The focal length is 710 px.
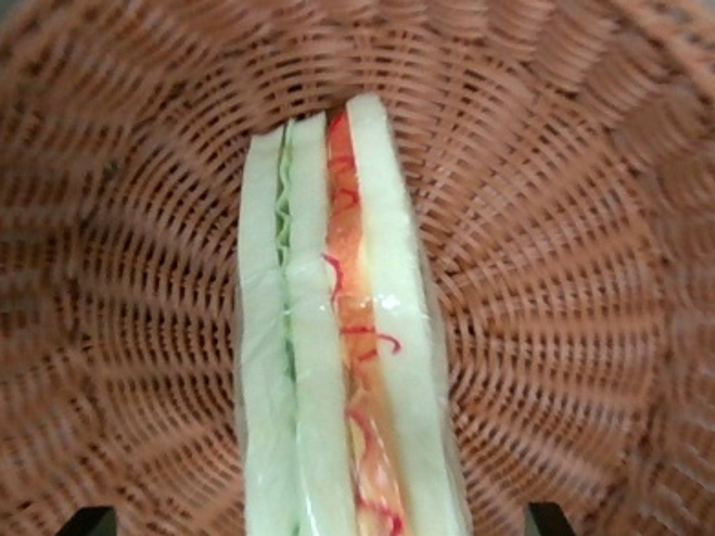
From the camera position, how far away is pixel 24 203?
24.4 centimetres

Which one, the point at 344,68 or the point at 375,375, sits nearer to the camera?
the point at 375,375

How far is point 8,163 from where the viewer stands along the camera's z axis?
23.1 centimetres

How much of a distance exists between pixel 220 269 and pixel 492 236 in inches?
3.89

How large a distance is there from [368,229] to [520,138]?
0.079 meters

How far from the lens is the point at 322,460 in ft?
0.537

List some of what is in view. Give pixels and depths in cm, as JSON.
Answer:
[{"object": "reddish wicker basket", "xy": [52, 233], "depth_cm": 25.6}, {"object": "wrapped sandwich", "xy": [352, 396], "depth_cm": 17.1}]

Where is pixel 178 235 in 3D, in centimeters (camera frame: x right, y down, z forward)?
(-6.4, -1.2, 26.3)

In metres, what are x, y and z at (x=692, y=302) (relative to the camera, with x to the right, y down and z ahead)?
(0.117, 0.012, 0.240)

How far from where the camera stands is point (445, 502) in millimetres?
161

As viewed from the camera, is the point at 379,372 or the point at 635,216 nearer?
the point at 379,372

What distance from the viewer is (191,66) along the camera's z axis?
0.245 meters

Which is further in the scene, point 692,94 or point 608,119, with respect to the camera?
point 608,119

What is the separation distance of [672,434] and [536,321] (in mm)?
65

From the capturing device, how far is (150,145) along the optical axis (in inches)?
10.12

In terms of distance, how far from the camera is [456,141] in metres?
0.243

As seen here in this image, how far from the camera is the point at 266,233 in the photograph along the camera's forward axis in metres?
0.201

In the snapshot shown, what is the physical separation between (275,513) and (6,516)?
0.456 feet
